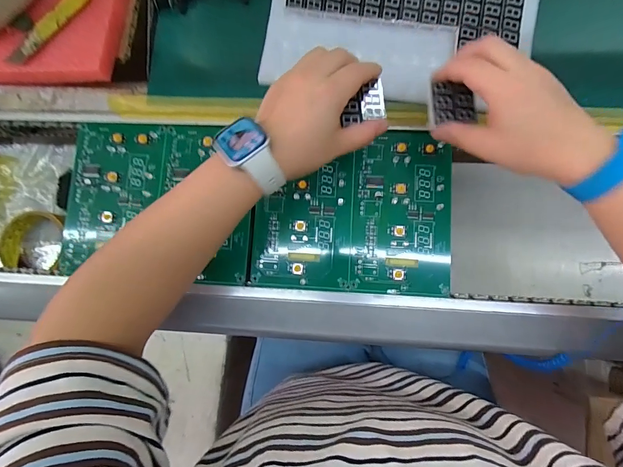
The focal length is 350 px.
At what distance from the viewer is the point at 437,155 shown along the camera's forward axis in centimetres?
36.3

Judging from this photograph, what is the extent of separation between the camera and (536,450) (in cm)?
24.8

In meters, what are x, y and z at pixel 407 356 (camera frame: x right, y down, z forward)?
(0.140, 0.177, 0.509)

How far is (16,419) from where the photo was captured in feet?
0.679

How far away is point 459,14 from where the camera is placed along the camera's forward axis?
346mm

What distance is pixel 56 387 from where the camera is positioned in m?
0.221

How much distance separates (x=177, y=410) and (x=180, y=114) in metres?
0.446

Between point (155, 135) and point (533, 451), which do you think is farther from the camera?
point (155, 135)

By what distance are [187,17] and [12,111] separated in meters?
0.225

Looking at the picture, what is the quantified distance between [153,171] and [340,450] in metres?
0.320

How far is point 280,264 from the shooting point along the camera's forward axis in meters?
0.363

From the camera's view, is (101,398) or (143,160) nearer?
(101,398)

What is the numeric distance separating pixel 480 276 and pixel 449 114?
251 mm

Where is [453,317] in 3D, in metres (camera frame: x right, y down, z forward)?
(0.138, 0.081, 0.341)

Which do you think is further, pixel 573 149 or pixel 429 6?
pixel 429 6

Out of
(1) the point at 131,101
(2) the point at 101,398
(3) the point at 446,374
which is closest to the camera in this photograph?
(2) the point at 101,398

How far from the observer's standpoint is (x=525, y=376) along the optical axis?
26.68 inches

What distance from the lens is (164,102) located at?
1.241 feet

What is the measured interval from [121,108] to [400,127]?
302 millimetres

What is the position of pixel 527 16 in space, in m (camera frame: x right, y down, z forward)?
(0.215, -0.216, 0.341)

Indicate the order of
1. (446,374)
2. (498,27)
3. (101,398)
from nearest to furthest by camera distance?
(101,398) < (498,27) < (446,374)

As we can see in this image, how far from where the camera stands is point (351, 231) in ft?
1.187

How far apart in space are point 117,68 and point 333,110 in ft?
0.850
